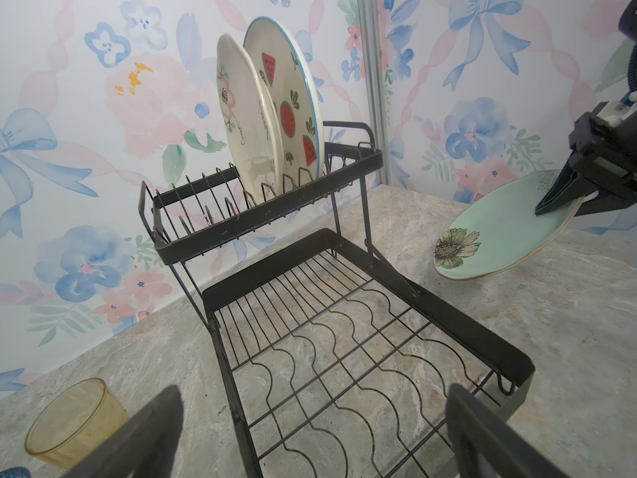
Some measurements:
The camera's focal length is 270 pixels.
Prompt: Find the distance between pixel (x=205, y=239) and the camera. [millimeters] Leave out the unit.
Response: 250

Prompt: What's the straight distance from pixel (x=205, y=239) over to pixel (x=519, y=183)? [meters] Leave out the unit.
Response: 0.447

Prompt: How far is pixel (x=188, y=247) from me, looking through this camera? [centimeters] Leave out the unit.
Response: 24.4

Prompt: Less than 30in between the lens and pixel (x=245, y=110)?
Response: yes

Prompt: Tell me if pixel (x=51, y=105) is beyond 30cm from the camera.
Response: yes

